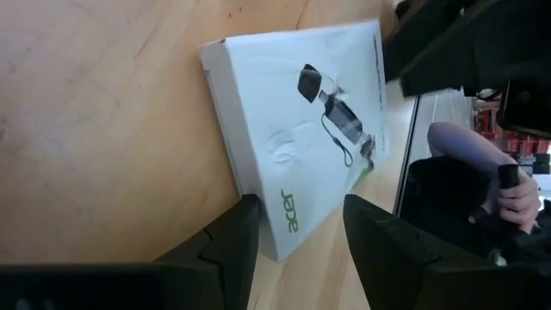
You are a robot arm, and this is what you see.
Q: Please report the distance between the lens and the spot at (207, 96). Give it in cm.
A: Depth: 8 centimeters.
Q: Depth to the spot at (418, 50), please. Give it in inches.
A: Close to 6 inches.
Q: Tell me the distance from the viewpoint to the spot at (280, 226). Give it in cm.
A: About 9 centimeters from the camera.
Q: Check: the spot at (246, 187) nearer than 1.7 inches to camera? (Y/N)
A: N.
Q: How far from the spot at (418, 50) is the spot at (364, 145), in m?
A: ~0.06 meters
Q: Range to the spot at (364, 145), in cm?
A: I'd say 14 centimeters.
